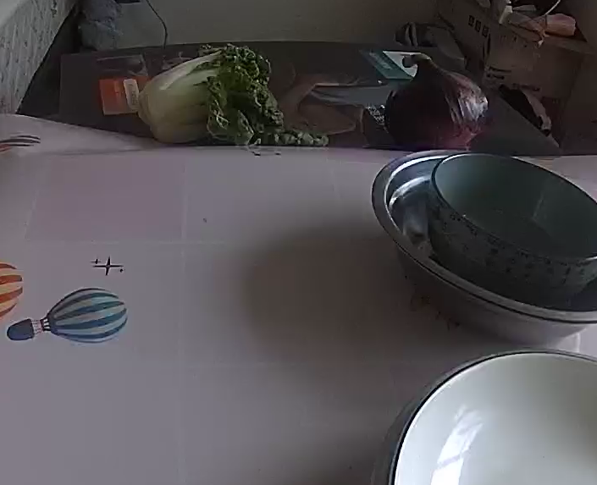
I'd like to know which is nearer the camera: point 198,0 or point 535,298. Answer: point 535,298
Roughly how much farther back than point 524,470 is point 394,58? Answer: approximately 0.609 m
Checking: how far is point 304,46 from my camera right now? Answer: approximately 0.858 m
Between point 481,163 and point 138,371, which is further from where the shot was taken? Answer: point 481,163
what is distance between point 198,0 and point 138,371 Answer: approximately 1.650 m
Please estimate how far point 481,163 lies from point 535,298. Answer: approximately 0.111 m
